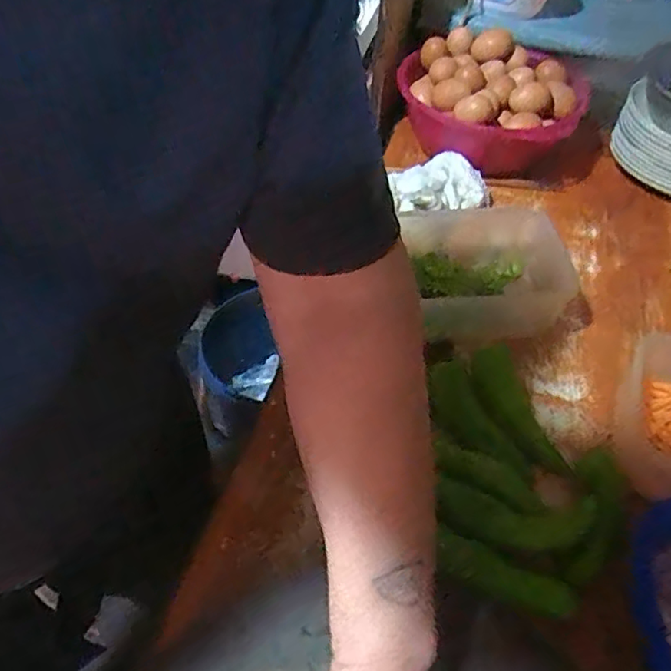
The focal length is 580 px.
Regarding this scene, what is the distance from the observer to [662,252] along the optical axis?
73.0 centimetres

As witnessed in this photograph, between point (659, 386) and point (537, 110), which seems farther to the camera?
point (537, 110)

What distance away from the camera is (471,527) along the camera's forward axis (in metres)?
0.455

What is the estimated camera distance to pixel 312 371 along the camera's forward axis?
326 millimetres

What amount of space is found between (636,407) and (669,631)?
0.660 ft

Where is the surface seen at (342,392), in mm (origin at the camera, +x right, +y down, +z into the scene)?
(4, 32, 321)

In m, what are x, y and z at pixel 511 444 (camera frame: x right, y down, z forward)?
(0.162, 0.100, 0.533)

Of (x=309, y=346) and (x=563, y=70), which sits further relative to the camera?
(x=563, y=70)

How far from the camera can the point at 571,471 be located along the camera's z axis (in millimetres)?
519

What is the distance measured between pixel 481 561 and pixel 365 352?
220 millimetres

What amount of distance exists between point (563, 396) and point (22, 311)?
1.647 ft

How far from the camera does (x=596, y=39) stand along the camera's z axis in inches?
36.85

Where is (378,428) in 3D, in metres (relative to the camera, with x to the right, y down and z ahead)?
(0.024, 0.052, 0.321)

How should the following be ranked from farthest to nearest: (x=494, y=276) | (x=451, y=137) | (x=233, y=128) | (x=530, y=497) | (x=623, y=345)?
(x=451, y=137), (x=494, y=276), (x=623, y=345), (x=530, y=497), (x=233, y=128)

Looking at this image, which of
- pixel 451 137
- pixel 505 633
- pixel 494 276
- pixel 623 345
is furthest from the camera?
pixel 451 137

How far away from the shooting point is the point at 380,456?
1.066 feet

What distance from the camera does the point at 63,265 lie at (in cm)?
24.4

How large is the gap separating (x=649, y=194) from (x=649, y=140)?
0.231 ft

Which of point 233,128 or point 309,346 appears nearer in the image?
point 233,128

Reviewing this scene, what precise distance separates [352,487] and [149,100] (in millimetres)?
221

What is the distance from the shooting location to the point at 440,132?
0.789 m

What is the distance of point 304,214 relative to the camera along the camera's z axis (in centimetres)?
29.9

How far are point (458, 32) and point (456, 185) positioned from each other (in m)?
0.257
